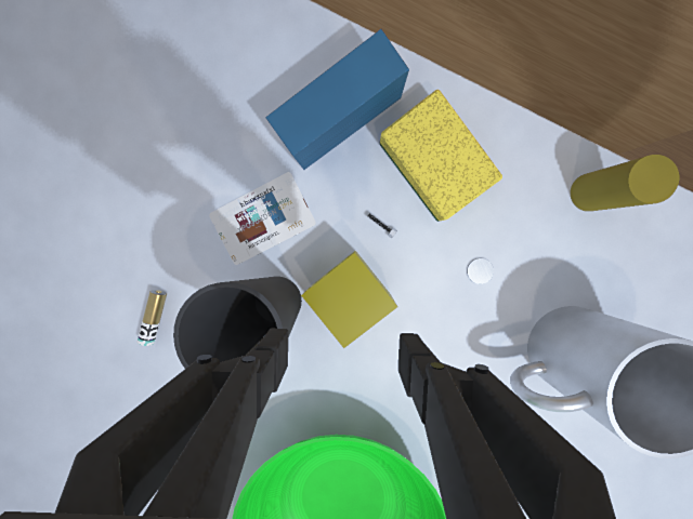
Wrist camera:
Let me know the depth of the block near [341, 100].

9.2 inches

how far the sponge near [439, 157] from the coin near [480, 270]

4.2 inches

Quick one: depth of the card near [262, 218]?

11.4 inches

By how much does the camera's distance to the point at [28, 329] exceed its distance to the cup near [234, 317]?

2.2 inches

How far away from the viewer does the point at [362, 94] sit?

9.1 inches

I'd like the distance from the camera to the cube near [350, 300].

9.4 inches

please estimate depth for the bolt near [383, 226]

11.0 inches

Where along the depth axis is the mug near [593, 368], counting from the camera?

8.2 inches

